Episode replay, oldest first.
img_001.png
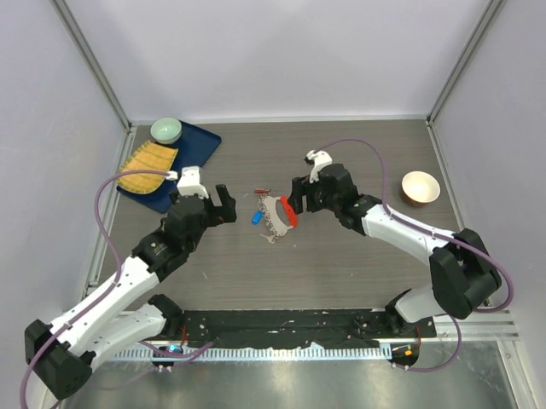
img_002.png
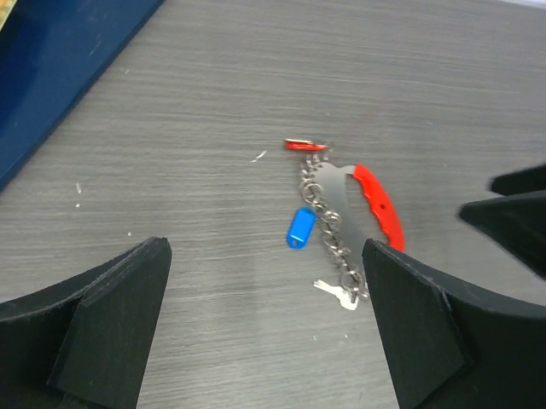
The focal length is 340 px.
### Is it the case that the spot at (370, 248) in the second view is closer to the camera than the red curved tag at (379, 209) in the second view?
yes

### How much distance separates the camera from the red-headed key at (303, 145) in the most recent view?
15.4 inches

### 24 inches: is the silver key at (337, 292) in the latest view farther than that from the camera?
no

